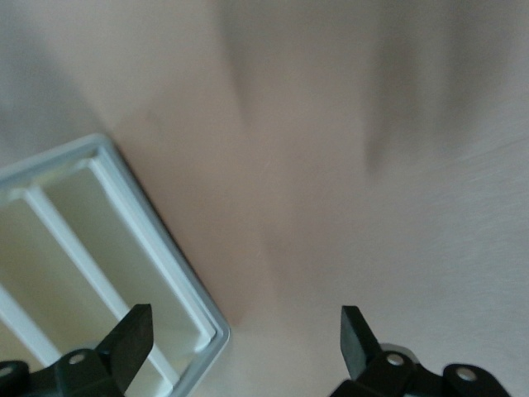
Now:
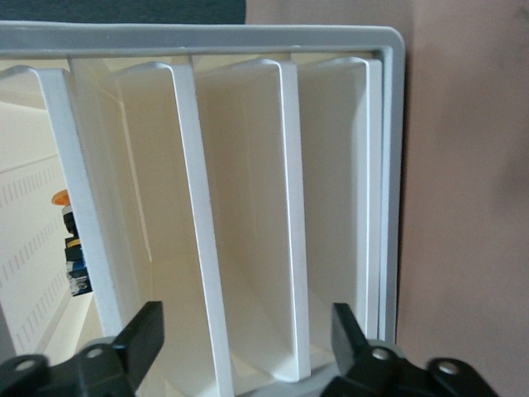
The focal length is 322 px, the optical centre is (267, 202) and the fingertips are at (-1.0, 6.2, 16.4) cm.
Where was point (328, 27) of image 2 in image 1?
[49, 152]
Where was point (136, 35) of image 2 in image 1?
out of view
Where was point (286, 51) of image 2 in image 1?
[26, 178]
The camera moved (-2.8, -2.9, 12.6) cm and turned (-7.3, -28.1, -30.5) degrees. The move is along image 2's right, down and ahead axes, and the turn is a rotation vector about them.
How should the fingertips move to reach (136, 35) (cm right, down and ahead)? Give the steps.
Same point in image 1: out of view, so can't triangulate
Depth by eye ~ 16.6 cm
Right of the camera = (x - centre x) * depth / focal length = (136 - 267) * 16.6 / 322 = -6.8 cm
Down from the camera = (y - centre y) * depth / focal length = (35 - 202) * 16.6 / 322 = -8.6 cm
Offset = (right, down, depth) - fingertips = (-6.8, -8.6, 16.6) - (-1.0, 6.2, 16.4) = (-5.8, -14.8, 0.2) cm
Between the fingers? no
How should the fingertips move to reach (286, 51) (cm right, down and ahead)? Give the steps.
Same point in image 1: (26, 178)
Lens distortion: small, but there's too little parallax to triangulate reliably
Depth by eye ~ 19.8 cm
Right of the camera = (x - centre x) * depth / focal length = (286 - 267) * 19.8 / 322 = 1.2 cm
Down from the camera = (y - centre y) * depth / focal length = (51 - 202) * 19.8 / 322 = -9.3 cm
Offset = (right, down, depth) - fingertips = (1.2, -9.3, 19.8) - (-1.0, 6.2, 16.4) = (2.2, -15.5, 3.4) cm
Between the fingers? no
